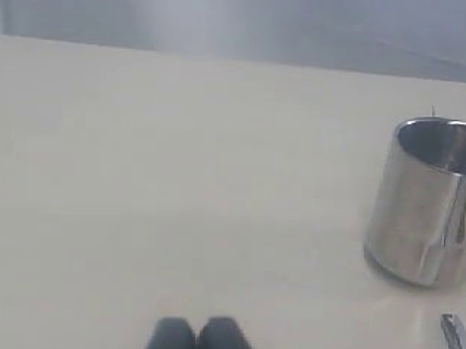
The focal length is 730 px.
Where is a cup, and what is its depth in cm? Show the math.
Position in the image: (416, 238)
Edges: (416, 284), (462, 122)
Size in the image = sqrt((462 - 416)^2 + (284 - 122)^2) = 168 px
Physical size ≈ 9.8 cm
Depth = focal length * physical size / size in the image = 730 * 9.8 / 168 = 42.6 cm
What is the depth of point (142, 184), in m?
0.497
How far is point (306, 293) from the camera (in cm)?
41.3
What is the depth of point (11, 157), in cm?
50.7
